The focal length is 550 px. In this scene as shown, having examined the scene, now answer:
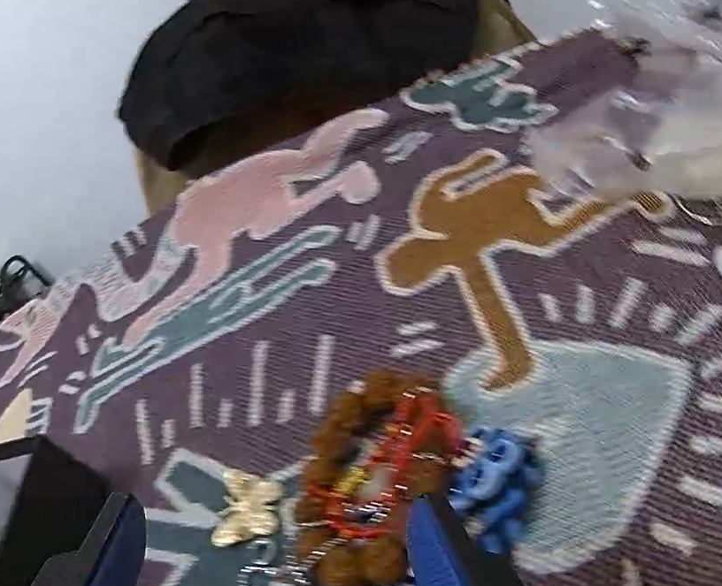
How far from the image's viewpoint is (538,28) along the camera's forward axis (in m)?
1.482

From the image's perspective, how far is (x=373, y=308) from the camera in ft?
1.031

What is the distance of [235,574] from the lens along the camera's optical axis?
223 millimetres

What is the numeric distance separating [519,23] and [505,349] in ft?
1.646

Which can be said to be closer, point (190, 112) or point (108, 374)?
point (108, 374)

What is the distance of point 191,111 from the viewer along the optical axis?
1.948ft

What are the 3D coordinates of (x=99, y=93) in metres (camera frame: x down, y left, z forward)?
(-0.664, 0.795, 1.510)

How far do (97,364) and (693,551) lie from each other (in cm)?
42.4

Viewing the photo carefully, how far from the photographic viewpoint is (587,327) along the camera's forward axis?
0.799ft

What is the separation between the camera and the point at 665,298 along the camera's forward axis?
234 mm

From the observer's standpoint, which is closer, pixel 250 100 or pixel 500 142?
pixel 500 142

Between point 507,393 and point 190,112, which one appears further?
point 190,112

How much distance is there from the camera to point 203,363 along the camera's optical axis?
1.132 ft

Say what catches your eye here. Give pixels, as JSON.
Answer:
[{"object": "brown bead bracelet", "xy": [354, 465]}]

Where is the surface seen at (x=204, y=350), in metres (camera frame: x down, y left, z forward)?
(0.038, 0.105, 0.354)

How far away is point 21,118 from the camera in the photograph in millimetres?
1475

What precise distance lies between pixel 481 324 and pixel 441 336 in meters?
0.022

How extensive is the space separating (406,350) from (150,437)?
17.0 centimetres
